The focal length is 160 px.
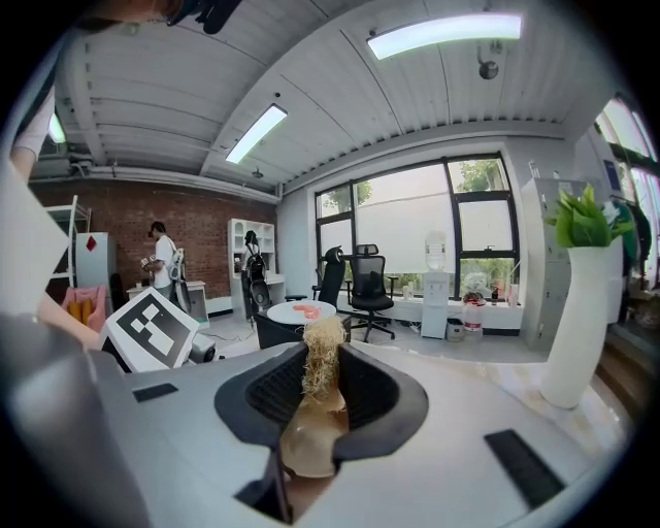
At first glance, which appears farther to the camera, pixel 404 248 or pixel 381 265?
pixel 404 248

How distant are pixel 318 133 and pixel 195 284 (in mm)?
2990

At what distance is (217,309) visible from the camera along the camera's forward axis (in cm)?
263.0

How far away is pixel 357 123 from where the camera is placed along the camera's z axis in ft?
5.464

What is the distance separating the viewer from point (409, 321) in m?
2.054

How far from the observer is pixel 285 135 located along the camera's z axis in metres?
1.845

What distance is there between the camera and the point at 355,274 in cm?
227.9

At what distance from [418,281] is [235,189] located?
374.3cm

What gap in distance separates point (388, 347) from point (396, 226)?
1.893 m

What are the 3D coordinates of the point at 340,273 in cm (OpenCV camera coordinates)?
(11.7, 5.8, 128.7)

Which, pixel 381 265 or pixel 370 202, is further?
pixel 370 202

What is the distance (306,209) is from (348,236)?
106.2 centimetres

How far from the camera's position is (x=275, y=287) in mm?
3484

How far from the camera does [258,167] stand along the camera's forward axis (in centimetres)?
256.5

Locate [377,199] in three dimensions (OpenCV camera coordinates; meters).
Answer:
(0.928, -1.222, 2.611)

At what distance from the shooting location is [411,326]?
6.508 ft

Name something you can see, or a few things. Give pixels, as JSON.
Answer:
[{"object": "coarse straw-coloured fibre scrubber", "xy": [322, 360]}]

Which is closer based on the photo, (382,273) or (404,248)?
(382,273)
